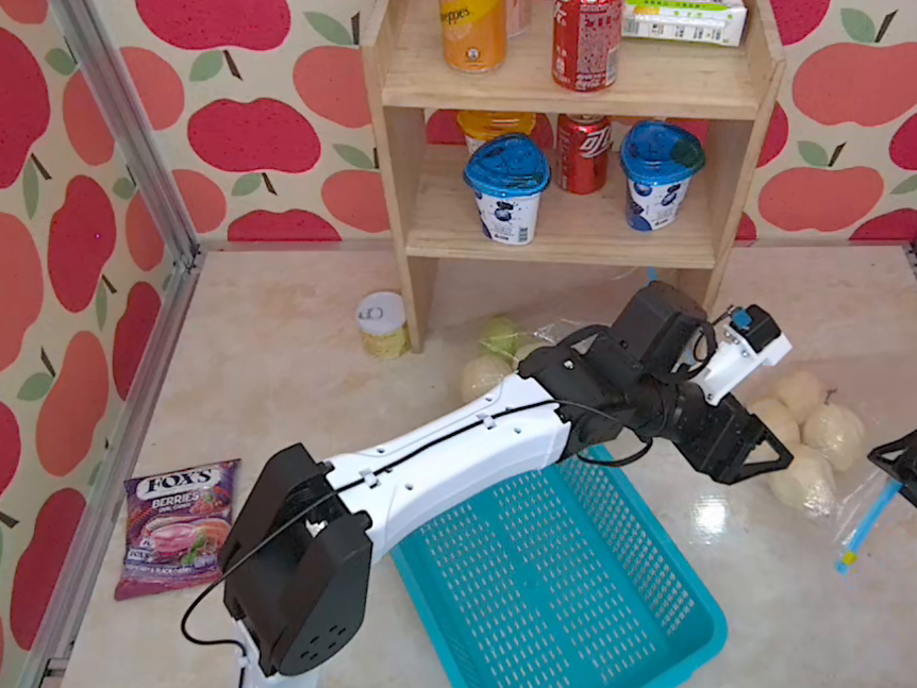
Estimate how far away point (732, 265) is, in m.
0.925
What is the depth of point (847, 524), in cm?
78.6
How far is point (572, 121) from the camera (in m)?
0.918
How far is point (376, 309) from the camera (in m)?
1.075
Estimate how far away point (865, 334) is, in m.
1.136
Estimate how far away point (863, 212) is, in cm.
123.5
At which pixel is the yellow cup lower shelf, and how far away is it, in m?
(478, 127), 0.925 m
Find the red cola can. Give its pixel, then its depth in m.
(587, 29), 0.709 m
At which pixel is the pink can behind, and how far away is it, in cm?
(516, 24), 82.9 cm
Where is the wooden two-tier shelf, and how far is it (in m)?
(730, 88), 0.779 m
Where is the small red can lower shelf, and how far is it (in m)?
(584, 143), 0.923 m
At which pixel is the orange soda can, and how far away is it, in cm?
(471, 37), 75.7 cm
